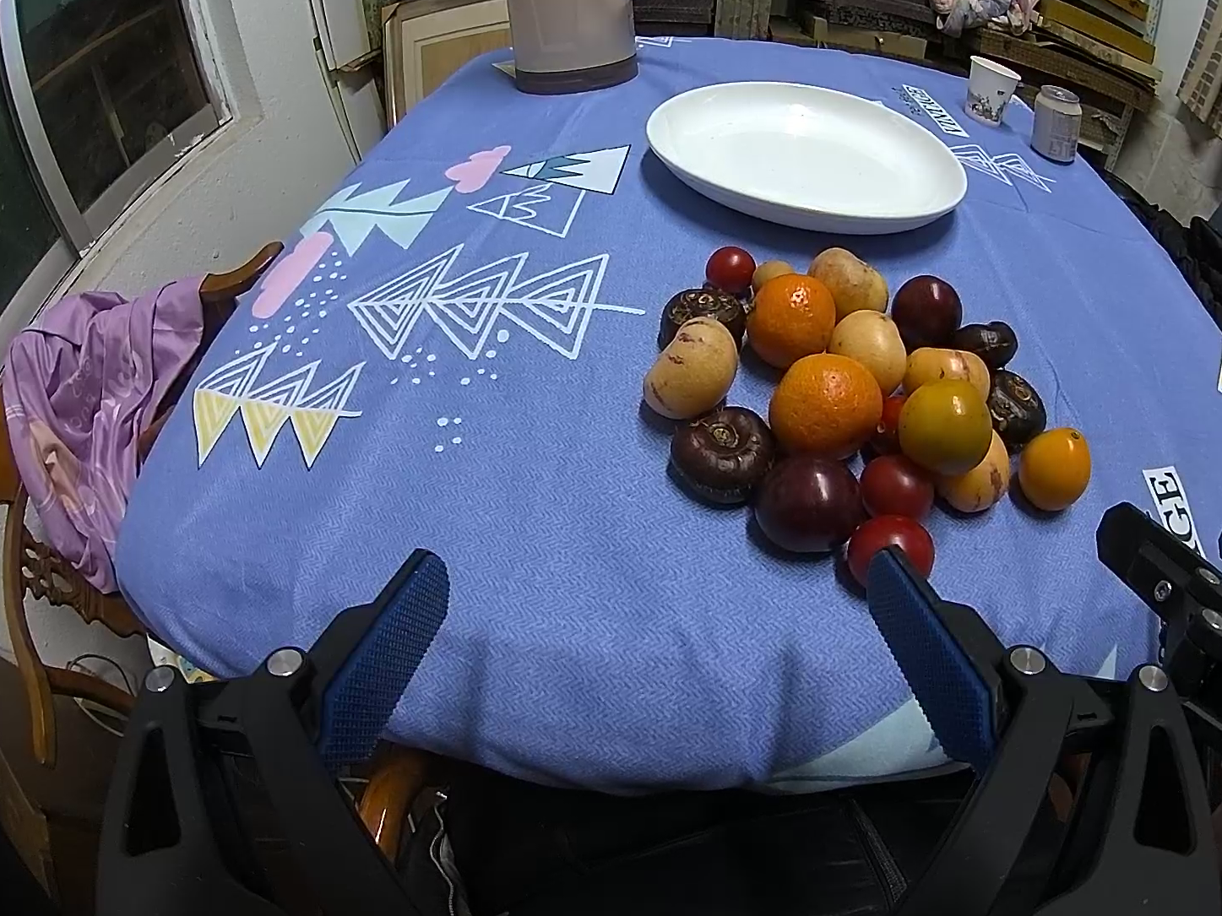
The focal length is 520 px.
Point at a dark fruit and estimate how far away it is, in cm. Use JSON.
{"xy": [725, 449], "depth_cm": 20.5}
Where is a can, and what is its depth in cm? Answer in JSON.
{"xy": [1059, 106], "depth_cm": 40.7}
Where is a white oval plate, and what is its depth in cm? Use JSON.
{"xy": [782, 152], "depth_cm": 39.5}
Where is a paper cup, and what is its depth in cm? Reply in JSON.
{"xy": [993, 84], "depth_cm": 46.5}
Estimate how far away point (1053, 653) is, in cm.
15.2
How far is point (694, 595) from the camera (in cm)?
18.4
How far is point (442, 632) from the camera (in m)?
0.17
